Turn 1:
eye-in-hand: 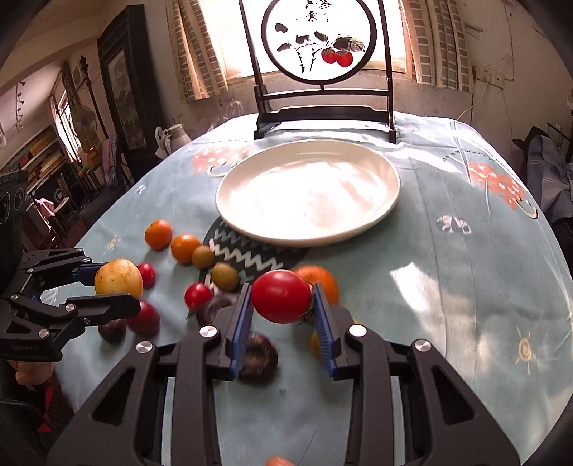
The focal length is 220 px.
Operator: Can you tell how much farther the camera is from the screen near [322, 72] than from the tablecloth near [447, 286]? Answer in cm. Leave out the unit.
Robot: 26.6
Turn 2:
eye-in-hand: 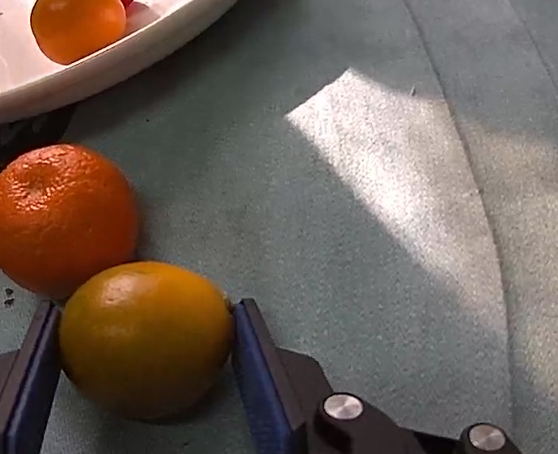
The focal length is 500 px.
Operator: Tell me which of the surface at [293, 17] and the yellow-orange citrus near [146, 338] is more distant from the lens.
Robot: surface at [293, 17]
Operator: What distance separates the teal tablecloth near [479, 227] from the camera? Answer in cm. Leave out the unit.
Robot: 13.0
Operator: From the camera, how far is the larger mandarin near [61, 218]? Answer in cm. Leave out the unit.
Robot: 11.9
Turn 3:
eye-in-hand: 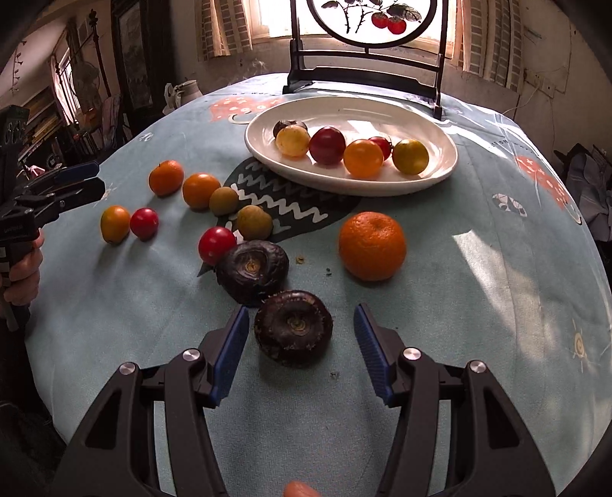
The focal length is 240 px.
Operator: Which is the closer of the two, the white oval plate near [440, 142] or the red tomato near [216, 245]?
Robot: red tomato
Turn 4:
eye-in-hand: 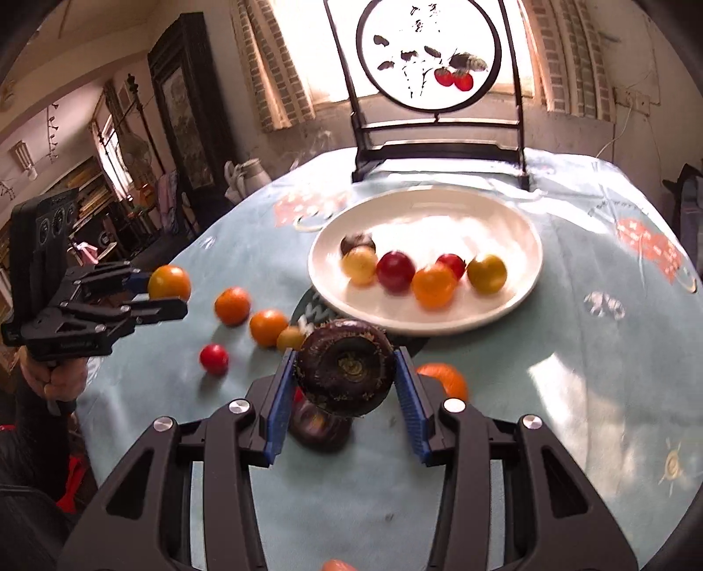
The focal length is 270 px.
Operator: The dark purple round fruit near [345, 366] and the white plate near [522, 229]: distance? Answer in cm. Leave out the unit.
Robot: 27.0
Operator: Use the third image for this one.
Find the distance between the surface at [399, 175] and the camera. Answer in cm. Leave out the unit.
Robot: 22.0
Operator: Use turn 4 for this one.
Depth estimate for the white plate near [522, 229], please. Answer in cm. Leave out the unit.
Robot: 25.9
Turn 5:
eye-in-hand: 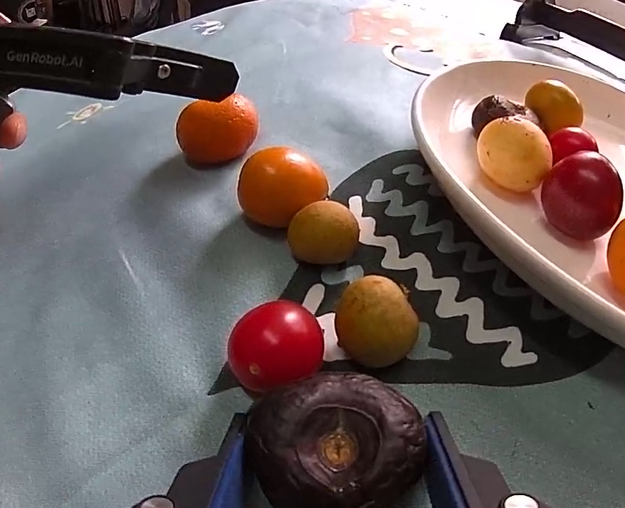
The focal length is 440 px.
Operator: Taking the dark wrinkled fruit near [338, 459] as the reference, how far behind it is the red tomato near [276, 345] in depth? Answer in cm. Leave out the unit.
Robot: 2.4
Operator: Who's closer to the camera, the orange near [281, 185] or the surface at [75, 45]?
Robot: surface at [75, 45]
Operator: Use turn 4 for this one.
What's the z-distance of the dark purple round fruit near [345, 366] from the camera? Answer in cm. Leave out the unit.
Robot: 10.8
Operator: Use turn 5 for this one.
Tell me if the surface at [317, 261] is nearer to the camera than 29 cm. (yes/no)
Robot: yes
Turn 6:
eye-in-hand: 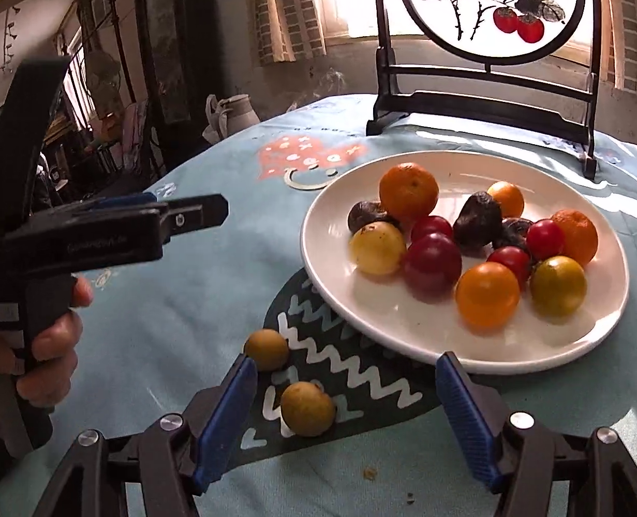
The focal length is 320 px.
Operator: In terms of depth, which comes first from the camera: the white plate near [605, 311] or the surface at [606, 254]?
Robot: white plate near [605, 311]
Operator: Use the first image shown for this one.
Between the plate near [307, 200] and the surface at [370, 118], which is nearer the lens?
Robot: plate near [307, 200]
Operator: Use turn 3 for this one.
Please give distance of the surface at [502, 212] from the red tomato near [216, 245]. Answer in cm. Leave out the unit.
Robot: 27.2
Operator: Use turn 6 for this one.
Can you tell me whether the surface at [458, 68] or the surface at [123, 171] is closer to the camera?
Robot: surface at [458, 68]
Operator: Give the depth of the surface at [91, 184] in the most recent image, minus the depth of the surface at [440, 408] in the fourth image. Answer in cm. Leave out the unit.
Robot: 284.0
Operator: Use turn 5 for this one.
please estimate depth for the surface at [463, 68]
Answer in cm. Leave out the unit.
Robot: 24.9
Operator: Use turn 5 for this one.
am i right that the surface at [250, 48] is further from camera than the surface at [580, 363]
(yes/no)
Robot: yes
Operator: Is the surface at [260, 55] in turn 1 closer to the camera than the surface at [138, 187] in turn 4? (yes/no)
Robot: yes
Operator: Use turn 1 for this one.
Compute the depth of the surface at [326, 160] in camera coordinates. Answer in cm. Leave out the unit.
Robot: 36.7
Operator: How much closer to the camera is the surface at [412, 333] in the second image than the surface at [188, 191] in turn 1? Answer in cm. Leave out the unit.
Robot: 26.8
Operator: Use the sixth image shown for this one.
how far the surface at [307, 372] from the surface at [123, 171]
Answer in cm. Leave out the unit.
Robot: 209.1
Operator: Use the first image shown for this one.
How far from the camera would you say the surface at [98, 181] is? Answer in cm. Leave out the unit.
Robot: 216.6
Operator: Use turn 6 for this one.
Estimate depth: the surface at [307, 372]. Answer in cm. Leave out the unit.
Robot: 18.0
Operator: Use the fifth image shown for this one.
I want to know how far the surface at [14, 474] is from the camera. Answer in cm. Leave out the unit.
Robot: 11.0
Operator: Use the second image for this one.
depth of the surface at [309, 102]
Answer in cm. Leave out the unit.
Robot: 16.5
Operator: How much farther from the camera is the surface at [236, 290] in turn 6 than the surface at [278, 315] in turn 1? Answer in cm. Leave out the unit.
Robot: 14.4
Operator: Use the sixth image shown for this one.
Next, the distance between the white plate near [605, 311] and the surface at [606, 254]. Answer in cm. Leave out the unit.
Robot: 6.9
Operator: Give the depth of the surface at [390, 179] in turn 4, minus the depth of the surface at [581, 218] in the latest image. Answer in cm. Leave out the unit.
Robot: 30.8
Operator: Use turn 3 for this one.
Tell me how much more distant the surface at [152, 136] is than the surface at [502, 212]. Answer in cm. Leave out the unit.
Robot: 17.5
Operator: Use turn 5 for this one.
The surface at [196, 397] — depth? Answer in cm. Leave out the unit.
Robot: 13.3
